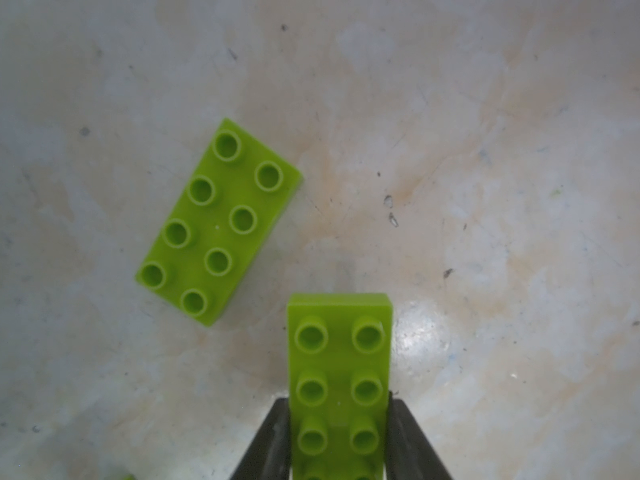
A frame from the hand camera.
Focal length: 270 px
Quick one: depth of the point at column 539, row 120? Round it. Estimated at 0.10 m.
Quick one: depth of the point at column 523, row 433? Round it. Estimated at 0.11 m.
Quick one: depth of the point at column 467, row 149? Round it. Estimated at 0.10 m.
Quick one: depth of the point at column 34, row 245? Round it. Estimated at 0.10 m.
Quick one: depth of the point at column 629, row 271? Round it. Estimated at 0.10 m.
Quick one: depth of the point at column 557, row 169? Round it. Estimated at 0.10 m.
